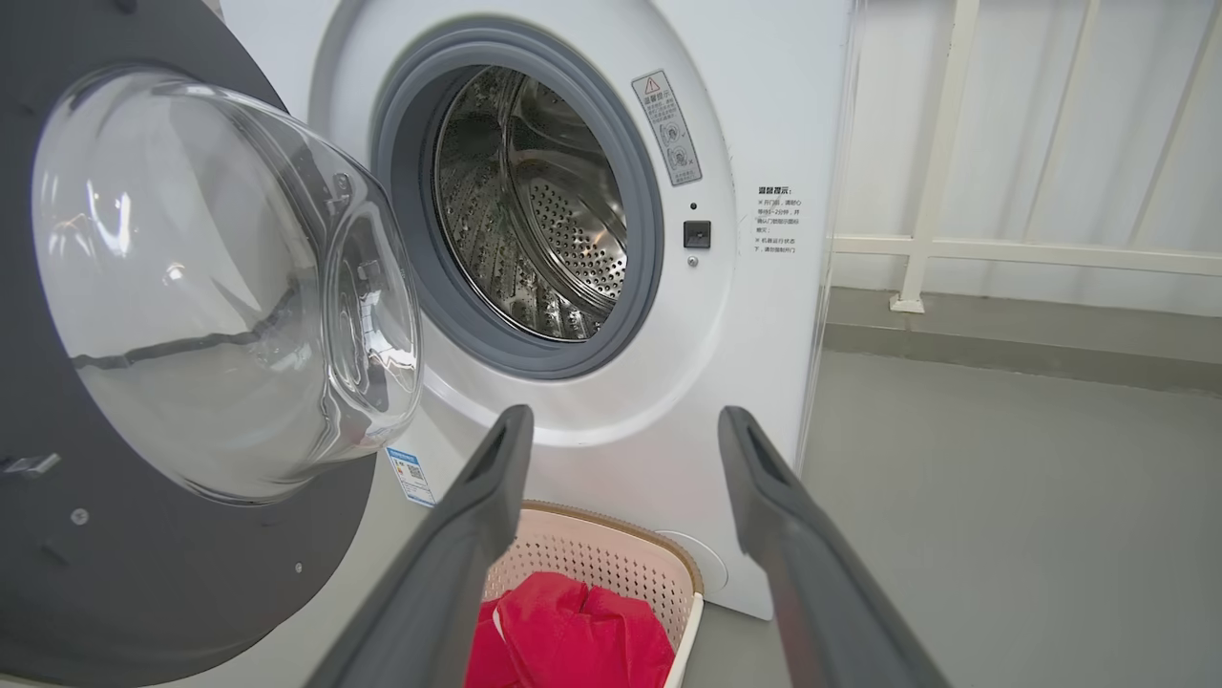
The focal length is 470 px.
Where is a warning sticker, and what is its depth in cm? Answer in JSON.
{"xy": [651, 87], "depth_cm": 33.4}
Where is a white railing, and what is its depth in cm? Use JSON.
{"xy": [918, 245], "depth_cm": 93.4}
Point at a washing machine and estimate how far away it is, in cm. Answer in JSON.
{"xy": [528, 165], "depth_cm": 70.6}
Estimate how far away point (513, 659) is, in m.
0.43
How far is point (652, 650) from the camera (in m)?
0.43
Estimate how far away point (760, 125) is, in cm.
30.0
